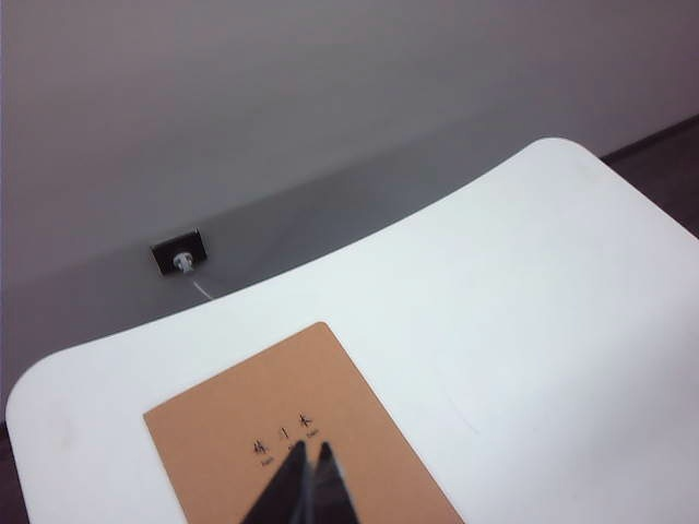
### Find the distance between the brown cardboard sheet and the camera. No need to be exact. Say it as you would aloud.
four hundred twenty-seven millimetres

